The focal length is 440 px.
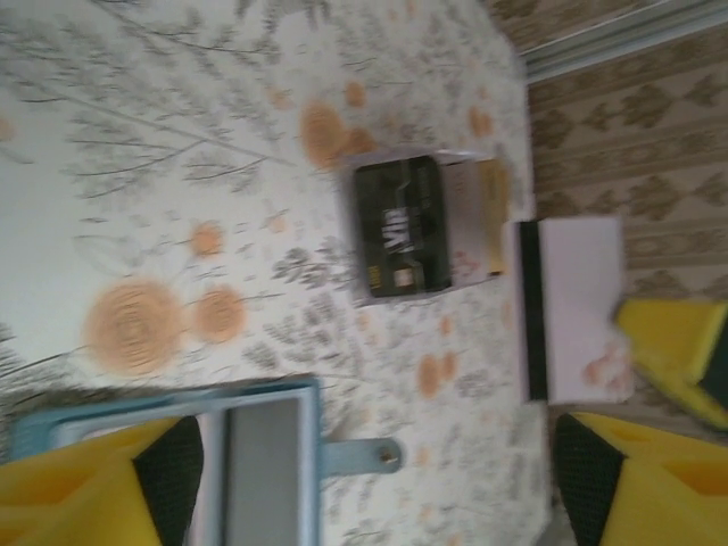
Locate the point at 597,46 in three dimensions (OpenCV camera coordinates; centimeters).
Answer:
(35.5, -35.2, 67.7)

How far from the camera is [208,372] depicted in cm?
21.7

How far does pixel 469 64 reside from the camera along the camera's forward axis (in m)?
0.516

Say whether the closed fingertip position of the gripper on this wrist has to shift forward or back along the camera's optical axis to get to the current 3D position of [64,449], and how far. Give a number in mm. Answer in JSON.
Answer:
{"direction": "back", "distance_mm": 20}

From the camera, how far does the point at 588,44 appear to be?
0.682 meters

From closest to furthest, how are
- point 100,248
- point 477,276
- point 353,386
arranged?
point 100,248 → point 353,386 → point 477,276

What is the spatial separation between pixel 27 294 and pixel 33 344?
18mm

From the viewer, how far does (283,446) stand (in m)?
0.239

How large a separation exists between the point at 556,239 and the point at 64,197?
8.26 inches

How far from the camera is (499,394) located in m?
0.525

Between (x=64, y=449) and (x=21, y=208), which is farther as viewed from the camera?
(x=21, y=208)

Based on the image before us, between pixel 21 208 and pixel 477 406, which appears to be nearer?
pixel 21 208

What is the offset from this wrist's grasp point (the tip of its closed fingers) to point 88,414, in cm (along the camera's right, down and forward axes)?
(-10.6, 1.8, 7.0)

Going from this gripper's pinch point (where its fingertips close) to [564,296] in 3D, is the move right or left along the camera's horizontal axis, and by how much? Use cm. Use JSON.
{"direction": "right", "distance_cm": 8.9}

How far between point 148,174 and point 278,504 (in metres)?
0.177

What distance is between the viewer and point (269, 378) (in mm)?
247

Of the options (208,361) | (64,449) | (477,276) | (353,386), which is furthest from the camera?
(477,276)

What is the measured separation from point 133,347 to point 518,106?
64.0 centimetres

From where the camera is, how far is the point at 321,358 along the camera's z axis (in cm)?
28.2

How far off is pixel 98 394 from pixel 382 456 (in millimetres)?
167

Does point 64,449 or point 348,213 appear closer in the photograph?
point 64,449

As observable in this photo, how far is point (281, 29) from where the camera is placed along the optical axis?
0.273 meters

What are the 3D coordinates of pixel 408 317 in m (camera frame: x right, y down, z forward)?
(0.034, 0.037, 0.371)

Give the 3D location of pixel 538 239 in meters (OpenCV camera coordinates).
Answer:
(0.080, -0.016, 0.207)

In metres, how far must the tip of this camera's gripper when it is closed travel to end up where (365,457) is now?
0.197

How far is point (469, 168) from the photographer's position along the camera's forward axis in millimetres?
333

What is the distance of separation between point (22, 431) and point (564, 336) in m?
0.216
